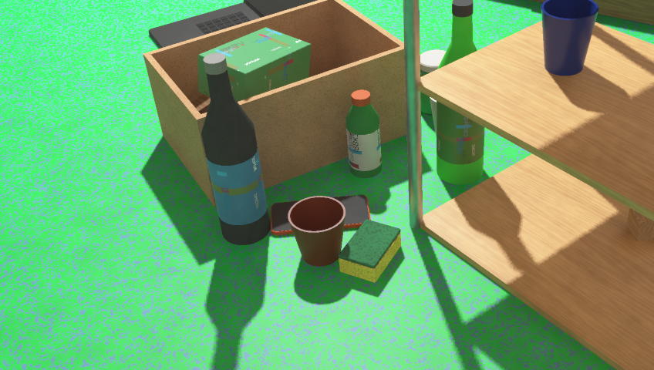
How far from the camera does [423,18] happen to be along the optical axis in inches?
71.42

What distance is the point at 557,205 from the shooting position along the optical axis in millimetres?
1247

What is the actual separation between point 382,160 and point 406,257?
0.819 ft

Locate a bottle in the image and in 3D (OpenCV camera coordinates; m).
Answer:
(363,136), at (0.059, -0.077, 1.311)

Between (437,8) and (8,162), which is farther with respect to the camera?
(437,8)

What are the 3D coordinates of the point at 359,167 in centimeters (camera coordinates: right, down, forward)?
(5.4, -2.9, 135.0)

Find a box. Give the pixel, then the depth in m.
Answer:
(260, 63), 1.296 m

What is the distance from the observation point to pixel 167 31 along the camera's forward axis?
1846 millimetres

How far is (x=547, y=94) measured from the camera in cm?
104.7

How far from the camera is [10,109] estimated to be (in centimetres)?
164.4

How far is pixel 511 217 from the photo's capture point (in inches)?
48.54

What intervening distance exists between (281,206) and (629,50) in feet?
1.852

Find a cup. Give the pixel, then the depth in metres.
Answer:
[317, 220], 1.224 metres

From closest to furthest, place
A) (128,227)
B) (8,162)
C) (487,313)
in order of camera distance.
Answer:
(487,313) → (128,227) → (8,162)

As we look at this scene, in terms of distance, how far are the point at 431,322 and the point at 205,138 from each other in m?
0.402

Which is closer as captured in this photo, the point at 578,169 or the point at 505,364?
the point at 578,169

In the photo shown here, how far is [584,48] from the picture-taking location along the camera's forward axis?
1056mm

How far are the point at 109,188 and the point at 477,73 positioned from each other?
663 millimetres

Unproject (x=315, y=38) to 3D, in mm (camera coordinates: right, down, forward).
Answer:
(-21, -279, 1562)

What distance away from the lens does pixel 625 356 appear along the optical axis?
1.006m
